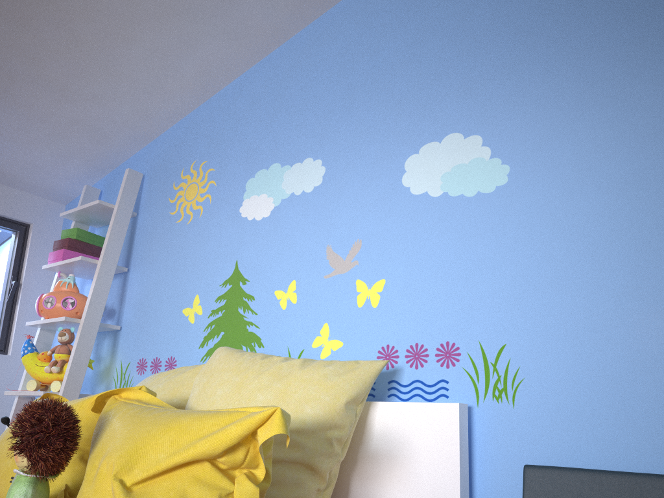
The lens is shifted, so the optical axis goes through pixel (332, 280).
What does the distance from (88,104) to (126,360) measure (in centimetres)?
112

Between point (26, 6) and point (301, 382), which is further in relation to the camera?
point (26, 6)

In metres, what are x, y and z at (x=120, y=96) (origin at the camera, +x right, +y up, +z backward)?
(-0.90, 0.79, -2.45)

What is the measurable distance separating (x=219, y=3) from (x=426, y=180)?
1.05 m

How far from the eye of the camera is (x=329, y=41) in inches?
84.3

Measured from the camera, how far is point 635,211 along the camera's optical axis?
1.36 metres

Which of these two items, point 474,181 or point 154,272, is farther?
point 154,272

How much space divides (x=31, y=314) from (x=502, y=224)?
2.46m

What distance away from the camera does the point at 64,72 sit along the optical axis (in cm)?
229

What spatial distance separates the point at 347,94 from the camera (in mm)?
2026

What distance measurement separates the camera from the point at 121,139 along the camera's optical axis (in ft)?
8.91

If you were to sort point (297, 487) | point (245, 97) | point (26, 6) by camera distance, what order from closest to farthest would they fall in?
point (297, 487), point (26, 6), point (245, 97)

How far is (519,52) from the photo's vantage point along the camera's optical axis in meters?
1.64

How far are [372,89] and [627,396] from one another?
49.2 inches

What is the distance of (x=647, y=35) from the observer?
1433 millimetres

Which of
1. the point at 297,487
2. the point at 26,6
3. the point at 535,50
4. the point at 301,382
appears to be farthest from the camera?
the point at 26,6

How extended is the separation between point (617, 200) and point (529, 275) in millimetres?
274

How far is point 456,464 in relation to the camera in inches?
55.5

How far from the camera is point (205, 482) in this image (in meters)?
1.15

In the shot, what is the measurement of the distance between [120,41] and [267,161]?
0.71 m

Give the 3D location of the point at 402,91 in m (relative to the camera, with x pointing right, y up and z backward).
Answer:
(0.23, 0.62, -1.88)

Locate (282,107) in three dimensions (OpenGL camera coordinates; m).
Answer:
(-0.19, 0.67, -2.23)

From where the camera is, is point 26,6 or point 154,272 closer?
point 26,6
